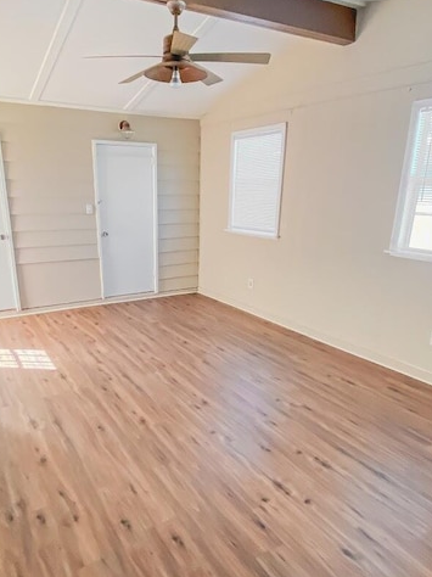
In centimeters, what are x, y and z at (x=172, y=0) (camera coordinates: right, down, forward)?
(-30, -183, 280)

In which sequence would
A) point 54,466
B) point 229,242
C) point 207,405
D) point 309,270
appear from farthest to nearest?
point 229,242, point 309,270, point 207,405, point 54,466

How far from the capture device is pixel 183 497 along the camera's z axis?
2.06 m

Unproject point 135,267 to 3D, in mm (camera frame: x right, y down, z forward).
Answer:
(-1154, -272, 5768)

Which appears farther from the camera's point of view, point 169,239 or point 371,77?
point 169,239

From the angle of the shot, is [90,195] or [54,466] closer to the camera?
[54,466]

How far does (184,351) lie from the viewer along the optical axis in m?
4.04

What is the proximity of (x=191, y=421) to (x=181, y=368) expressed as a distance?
0.90 metres

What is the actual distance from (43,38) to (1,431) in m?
3.11

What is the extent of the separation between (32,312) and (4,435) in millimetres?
2818

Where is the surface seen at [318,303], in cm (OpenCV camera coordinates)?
(103, 18, 445)

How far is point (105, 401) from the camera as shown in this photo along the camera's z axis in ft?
9.79

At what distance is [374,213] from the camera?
3.85 meters

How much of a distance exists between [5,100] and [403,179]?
409cm

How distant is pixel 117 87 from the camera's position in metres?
4.59

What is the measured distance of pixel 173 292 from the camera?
20.3 feet

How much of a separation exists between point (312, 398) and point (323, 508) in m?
1.19

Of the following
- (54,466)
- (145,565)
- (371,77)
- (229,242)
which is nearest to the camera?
(145,565)

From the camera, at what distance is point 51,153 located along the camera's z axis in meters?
4.90

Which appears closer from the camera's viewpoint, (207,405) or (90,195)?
(207,405)

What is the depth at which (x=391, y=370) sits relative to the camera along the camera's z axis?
149 inches

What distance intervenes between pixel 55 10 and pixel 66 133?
1.97 metres

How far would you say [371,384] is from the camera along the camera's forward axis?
3.51m
